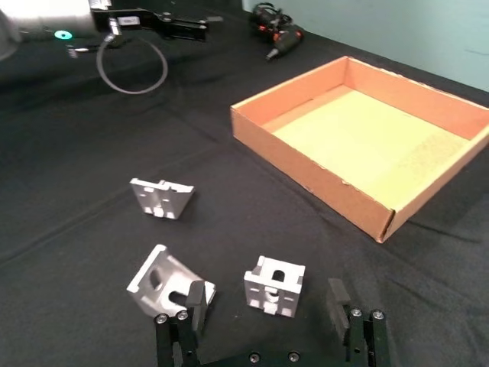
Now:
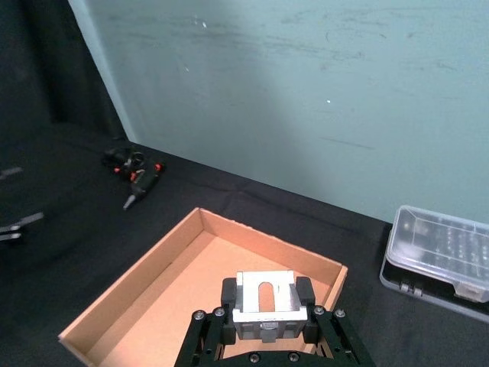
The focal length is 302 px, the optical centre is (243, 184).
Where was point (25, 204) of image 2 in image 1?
[179, 45]
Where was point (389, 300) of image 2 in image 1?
out of view
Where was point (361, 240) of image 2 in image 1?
out of view
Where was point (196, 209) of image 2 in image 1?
[345, 57]
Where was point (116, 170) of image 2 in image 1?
[262, 28]
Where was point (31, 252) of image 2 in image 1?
[188, 74]
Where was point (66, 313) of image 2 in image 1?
[221, 112]
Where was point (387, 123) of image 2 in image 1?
out of view
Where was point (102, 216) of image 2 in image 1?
[246, 62]
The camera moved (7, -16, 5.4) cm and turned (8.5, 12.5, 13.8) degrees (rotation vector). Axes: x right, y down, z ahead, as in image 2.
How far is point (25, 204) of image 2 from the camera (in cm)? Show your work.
Same point in image 1: (179, 45)
Lens distortion: small
With the camera's turn undone = (179, 45) rotated by (-8.5, -12.5, -13.8) degrees = (84, 114)
Shift in y = 114 - 204 = -90 px
Pixels from centre = 114 - 184 = -70 px
Depth = (focal length * move down - pixels from centre * move ahead) / shift = (302 * (-16) - (-70) * 5.4) / (-90) = (-4832 - (-378)) / (-90) = -4454 / (-90) = 49.5 cm
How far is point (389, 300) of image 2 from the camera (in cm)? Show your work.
Same point in image 1: out of view, so can't triangulate
Depth by eye: about 31.9 cm
